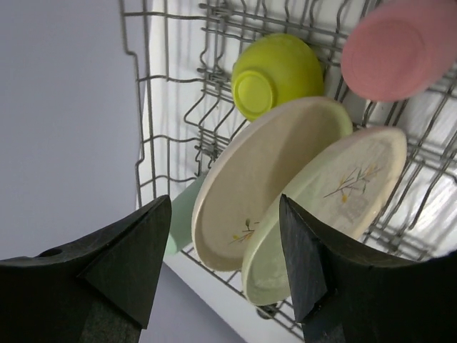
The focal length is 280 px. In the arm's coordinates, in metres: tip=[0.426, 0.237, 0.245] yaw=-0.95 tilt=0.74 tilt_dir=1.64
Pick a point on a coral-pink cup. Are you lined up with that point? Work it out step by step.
Coral-pink cup: at (400, 49)
Going straight down, the gripper lands at: (335, 123)
Gap right in the picture ≈ 0.047 m
Gap up in the picture ≈ 0.071 m
Picture right, in the arm's axes = (cos(yaw), sin(yaw)) = (cos(-0.95), sin(-0.95)) = (0.582, -0.813)
Picture up, in the arm's axes = (-sin(yaw), cos(yaw)) = (0.813, 0.582)
Move = gap right × picture right + gap up × picture up = 0.047 × (0.582, -0.813) + 0.071 × (0.813, 0.582) = (0.085, 0.003) m
Goal = tip + move = (0.426, 0.237) + (0.085, 0.003) = (0.511, 0.240) m
Distance to move = √(0.085² + 0.003²) = 0.085 m
Lined up (within 0.02 m)? 0.085 ≥ 0.02, so no
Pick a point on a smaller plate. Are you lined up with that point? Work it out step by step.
Smaller plate: at (343, 187)
Going straight down, the gripper lands at: (335, 123)
Gap right in the picture ≈ 0.027 m
Gap up in the picture ≈ -0.045 m
Picture right, in the arm's axes = (cos(yaw), sin(yaw)) = (cos(-0.95), sin(-0.95)) = (0.582, -0.813)
Picture up, in the arm's axes = (-sin(yaw), cos(yaw)) = (0.813, 0.582)
Move = gap right × picture right + gap up × picture up = 0.027 × (0.582, -0.813) + (-0.045) × (0.813, 0.582) = (-0.021, -0.048) m
Goal = tip + move = (0.426, 0.237) + (-0.021, -0.048) = (0.405, 0.189) m
Distance to move = √((-0.021)² + (-0.048)²) = 0.052 m
Lined up (within 0.02 m)? 0.052 ≥ 0.02, so no
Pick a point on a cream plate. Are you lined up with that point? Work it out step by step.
Cream plate: at (250, 174)
Going straight down, the gripper lands at: (335, 123)
Gap right in the picture ≈ -0.042 m
Gap up in the picture ≈ -0.036 m
Picture right, in the arm's axes = (cos(yaw), sin(yaw)) = (cos(-0.95), sin(-0.95)) = (0.582, -0.813)
Picture up, in the arm's axes = (-sin(yaw), cos(yaw)) = (0.813, 0.582)
Move = gap right × picture right + gap up × picture up = -0.042 × (0.582, -0.813) + (-0.036) × (0.813, 0.582) = (-0.054, 0.013) m
Goal = tip + move = (0.426, 0.237) + (-0.054, 0.013) = (0.372, 0.250) m
Distance to move = √((-0.054)² + 0.013²) = 0.056 m
Lined up (within 0.02 m)? 0.056 ≥ 0.02, so no
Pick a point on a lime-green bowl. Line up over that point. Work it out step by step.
Lime-green bowl: at (278, 71)
Going straight down, the gripper lands at: (335, 123)
Gap right in the picture ≈ -0.061 m
Gap up in the picture ≈ 0.040 m
Picture right, in the arm's axes = (cos(yaw), sin(yaw)) = (cos(-0.95), sin(-0.95)) = (0.582, -0.813)
Picture up, in the arm's axes = (-sin(yaw), cos(yaw)) = (0.813, 0.582)
Move = gap right × picture right + gap up × picture up = -0.061 × (0.582, -0.813) + 0.040 × (0.813, 0.582) = (-0.003, 0.073) m
Goal = tip + move = (0.426, 0.237) + (-0.003, 0.073) = (0.423, 0.310) m
Distance to move = √((-0.003)² + 0.073²) = 0.073 m
Lined up already (within 0.02 m)? 0.073 ≥ 0.02, so no
